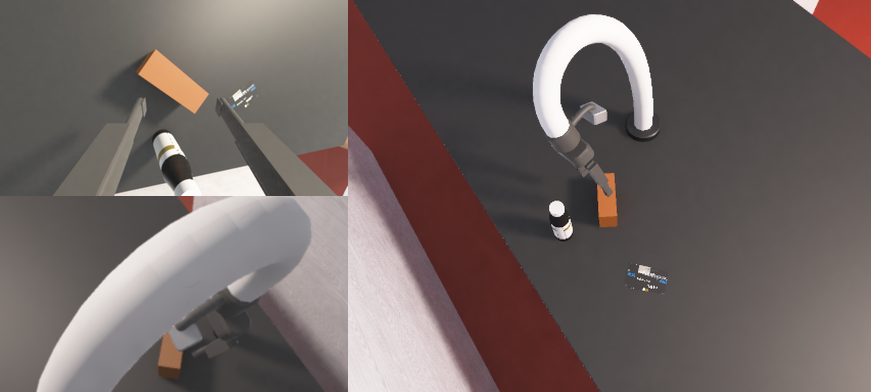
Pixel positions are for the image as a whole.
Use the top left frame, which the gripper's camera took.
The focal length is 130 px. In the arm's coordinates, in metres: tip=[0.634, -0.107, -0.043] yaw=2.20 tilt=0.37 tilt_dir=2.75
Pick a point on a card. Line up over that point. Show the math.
Card: pixel (243, 97)
Where the gripper would land: (169, 94)
Offset right in the picture ≈ 0.207 m
Offset up in the picture ≈ -0.034 m
Picture right, in the arm's axes = (cos(yaw), sin(yaw)) = (cos(2.20), sin(2.20)) = (-0.589, 0.808)
Picture up, in the arm's axes = (-sin(yaw), cos(yaw)) = (-0.808, -0.589)
Move = offset right × picture right + offset up × picture up = 0.207 × (-0.589, 0.808) + (-0.034) × (-0.808, -0.589) = (-0.094, 0.187) m
New position = tip + move = (0.634, -0.107) + (-0.094, 0.187) = (0.540, 0.080) m
Length of the move = √((-0.094)² + 0.187²) = 0.209 m
Lined up before the move (within 0.02 m)? 0.209 ≥ 0.02, so no
